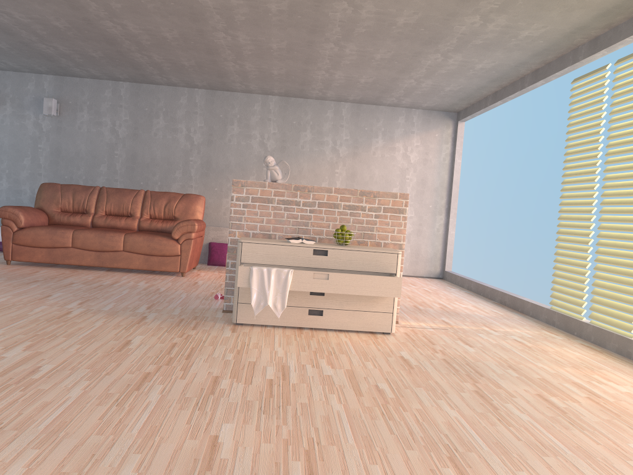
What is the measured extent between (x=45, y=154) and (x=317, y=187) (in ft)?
16.9

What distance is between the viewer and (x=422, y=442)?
2.10m

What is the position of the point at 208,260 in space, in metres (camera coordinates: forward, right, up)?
(7.58, -1.49, -0.31)

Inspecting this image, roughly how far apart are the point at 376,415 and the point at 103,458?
1109 millimetres

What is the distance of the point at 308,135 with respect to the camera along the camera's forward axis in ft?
26.1

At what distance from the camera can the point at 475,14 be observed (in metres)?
4.25

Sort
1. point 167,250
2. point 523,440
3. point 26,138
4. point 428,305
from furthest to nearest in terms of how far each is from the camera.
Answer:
point 26,138, point 167,250, point 428,305, point 523,440

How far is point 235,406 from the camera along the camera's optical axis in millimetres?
2327

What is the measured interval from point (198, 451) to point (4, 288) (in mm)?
3572

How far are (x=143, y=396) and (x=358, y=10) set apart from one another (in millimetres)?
3363

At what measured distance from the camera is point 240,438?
201 centimetres

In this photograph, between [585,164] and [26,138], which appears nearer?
[585,164]

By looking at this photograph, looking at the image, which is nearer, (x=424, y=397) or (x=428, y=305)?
(x=424, y=397)

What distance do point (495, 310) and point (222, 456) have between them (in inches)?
167

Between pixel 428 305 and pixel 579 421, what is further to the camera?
pixel 428 305

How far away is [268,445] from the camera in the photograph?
1973 mm

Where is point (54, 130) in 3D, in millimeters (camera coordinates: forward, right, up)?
(7704, -3688, 1499)

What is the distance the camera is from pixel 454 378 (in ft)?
9.87

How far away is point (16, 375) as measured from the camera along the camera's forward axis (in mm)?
2497

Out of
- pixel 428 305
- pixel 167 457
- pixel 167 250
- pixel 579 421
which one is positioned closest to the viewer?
pixel 167 457

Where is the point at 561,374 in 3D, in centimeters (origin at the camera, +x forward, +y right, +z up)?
(326, 146, -82)

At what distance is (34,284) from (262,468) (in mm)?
3988

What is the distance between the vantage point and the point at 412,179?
8083mm
